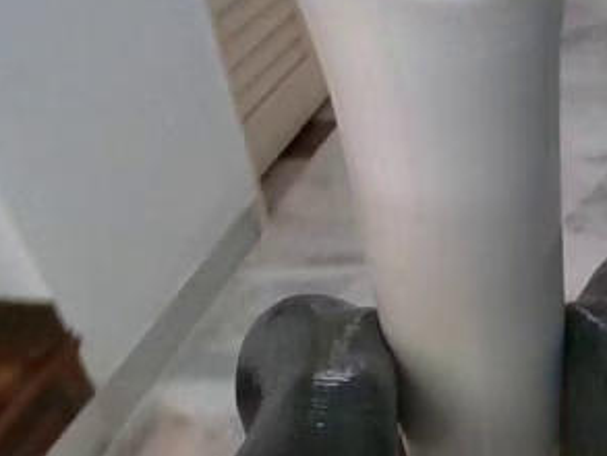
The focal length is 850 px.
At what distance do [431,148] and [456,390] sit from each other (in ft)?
0.09

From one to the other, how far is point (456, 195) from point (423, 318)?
15 millimetres

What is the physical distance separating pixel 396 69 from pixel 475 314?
26 millimetres

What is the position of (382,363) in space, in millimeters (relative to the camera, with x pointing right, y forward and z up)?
(8, 83, -13)

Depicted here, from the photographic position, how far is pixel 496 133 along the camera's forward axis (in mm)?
72

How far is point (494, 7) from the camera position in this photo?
6.5 centimetres

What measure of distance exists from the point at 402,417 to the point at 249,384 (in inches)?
0.69

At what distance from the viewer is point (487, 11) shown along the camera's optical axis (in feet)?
0.21

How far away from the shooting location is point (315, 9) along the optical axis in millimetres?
72

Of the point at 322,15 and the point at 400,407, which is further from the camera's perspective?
the point at 400,407

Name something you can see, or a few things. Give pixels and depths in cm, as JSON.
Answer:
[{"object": "cream broom handle", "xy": [460, 106], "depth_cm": 7.0}]

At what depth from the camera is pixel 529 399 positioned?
87 millimetres

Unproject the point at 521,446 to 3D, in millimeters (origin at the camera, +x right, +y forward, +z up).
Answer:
(24, 90, -24)

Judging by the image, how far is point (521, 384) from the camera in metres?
0.09

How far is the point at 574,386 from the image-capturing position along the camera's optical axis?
0.09 m

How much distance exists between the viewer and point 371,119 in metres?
0.07
